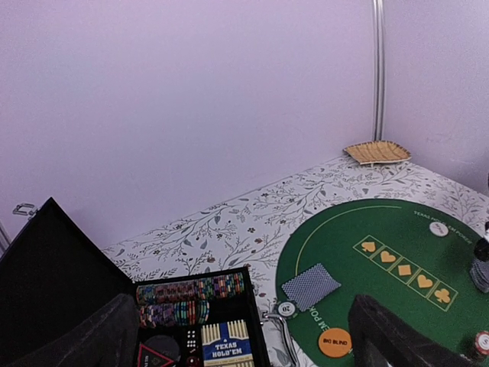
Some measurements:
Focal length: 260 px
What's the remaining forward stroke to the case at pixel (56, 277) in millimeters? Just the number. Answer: 123
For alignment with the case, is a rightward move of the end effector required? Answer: no
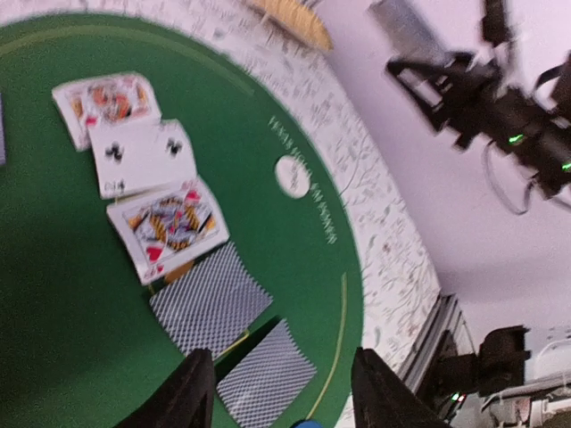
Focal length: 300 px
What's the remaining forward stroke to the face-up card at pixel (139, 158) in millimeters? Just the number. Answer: 144
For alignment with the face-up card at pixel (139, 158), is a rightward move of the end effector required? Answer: no
